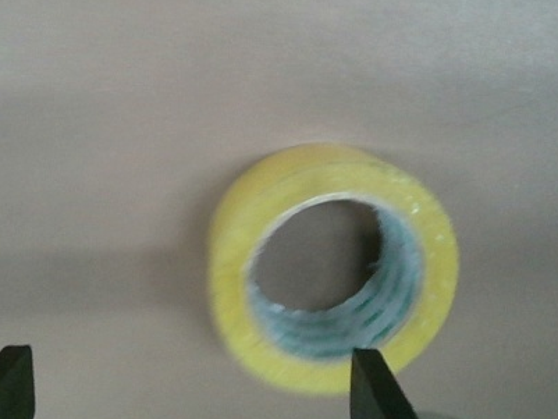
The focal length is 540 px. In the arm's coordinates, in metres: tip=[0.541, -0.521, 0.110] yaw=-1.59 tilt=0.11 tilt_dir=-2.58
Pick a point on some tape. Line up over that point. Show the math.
Tape: at (297, 350)
Spot straight below the gripper: (192, 256)
Offset right in the picture ≈ 0.048 m
Offset up in the picture ≈ -0.033 m
Picture right, in the arm's axes = (cos(yaw), sin(yaw)) = (cos(-1.59), sin(-1.59)) = (-0.019, -1.000)
Picture up, in the arm's axes = (-sin(yaw), cos(yaw)) = (1.000, -0.019)
Move = offset right * picture right + offset up * picture up = 0.048 * (-0.019, -1.000) + (-0.033) * (1.000, -0.019) = (-0.034, -0.047) m
Goal = tip + move = (0.541, -0.521) + (-0.034, -0.047) = (0.507, -0.568) m
Length of the move = sqrt((-0.034)^2 + (-0.047)^2) = 0.058 m
Lined up to begin with (within 0.02 m)? 0.058 >= 0.02, so no
